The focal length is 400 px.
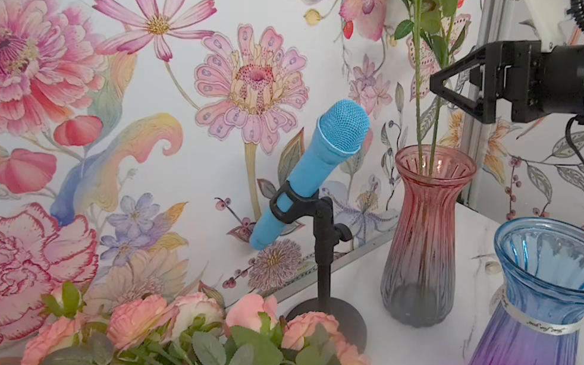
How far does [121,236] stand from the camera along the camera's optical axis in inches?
18.45

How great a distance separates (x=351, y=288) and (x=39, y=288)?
37.3cm

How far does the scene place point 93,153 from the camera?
425 mm

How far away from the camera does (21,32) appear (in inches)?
14.33

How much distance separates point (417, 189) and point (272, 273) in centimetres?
26.7

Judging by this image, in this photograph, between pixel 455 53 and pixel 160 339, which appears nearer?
pixel 160 339

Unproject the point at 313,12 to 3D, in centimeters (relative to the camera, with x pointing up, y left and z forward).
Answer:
(19.8, -3.1, 50.0)

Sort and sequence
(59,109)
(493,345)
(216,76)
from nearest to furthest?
(493,345)
(59,109)
(216,76)

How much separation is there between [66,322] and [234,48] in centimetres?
29.4

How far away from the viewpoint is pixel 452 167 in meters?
0.48

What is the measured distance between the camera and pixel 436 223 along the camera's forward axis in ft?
1.52

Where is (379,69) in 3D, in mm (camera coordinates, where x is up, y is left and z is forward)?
(161, -136, 593)

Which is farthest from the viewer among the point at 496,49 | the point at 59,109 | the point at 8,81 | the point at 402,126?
the point at 402,126

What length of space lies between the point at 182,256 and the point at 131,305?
0.12 m

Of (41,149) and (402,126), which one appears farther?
(402,126)

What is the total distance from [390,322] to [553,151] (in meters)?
0.44

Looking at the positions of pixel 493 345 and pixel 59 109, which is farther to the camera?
pixel 59 109

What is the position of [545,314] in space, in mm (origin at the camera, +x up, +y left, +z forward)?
(-98, -202, 290)

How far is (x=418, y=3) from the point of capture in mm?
486

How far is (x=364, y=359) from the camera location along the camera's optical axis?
0.43m

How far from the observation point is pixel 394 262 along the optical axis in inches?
20.45

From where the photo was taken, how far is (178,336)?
43.1 centimetres

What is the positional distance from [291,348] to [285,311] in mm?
127
